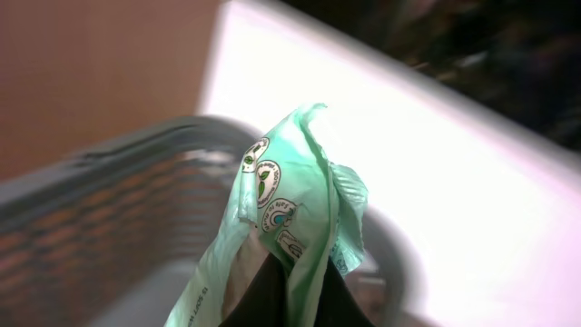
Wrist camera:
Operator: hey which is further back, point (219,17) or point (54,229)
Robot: Point (219,17)
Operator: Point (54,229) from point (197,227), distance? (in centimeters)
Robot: 18.2 centimetres
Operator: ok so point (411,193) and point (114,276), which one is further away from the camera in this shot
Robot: Point (411,193)
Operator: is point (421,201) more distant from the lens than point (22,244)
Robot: Yes
